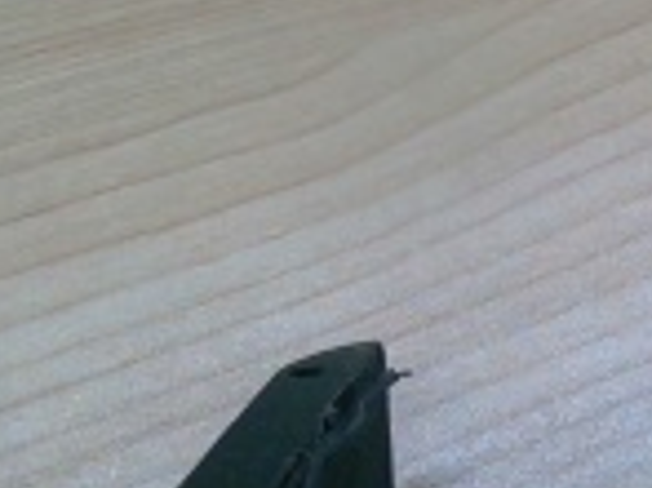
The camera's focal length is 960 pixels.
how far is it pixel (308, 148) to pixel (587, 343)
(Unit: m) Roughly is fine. About 0.05 m.
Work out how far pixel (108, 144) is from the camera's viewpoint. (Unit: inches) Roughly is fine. About 6 in.
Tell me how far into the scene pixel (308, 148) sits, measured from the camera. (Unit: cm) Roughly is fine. About 14 cm.
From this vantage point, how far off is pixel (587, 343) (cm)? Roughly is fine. About 12 cm.
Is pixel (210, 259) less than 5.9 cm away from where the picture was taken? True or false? False.
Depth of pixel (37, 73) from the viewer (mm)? About 163 mm.
